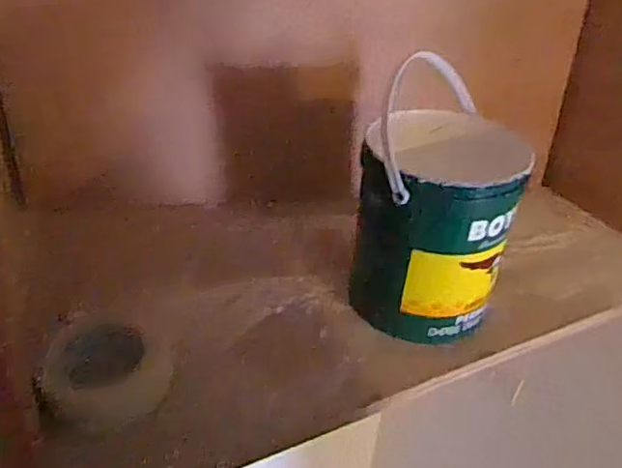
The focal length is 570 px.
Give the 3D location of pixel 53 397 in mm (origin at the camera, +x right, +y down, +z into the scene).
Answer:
(-222, 142, 496)

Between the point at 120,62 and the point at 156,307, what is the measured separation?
39.6cm

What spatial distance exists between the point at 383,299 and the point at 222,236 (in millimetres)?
256

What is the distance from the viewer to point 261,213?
817 millimetres

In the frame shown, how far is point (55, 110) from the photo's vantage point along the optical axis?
795mm

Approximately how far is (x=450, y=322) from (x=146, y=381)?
12.46 inches

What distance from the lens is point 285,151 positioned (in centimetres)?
83.0

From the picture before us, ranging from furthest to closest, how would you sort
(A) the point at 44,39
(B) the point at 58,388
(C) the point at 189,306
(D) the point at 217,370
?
(A) the point at 44,39 → (C) the point at 189,306 → (D) the point at 217,370 → (B) the point at 58,388

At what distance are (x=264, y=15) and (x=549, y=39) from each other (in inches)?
16.41

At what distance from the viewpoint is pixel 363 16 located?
839mm

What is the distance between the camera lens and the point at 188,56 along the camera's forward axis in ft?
2.706

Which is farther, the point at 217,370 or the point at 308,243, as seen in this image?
the point at 308,243

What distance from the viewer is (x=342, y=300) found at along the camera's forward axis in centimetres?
68.3

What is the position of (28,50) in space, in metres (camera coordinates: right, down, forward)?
(-0.375, -0.243, 0.762)

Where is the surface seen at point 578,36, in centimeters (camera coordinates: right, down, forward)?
(38.1, -28.2, 81.9)

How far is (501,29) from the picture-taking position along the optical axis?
2.832 ft

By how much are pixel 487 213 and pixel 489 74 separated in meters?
0.423

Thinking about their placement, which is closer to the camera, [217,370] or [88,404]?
[88,404]

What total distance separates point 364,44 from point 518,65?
0.783ft

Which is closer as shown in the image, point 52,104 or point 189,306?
point 189,306

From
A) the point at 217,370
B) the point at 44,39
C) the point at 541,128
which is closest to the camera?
the point at 217,370

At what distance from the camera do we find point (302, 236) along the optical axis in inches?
31.35

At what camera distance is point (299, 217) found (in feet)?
2.677
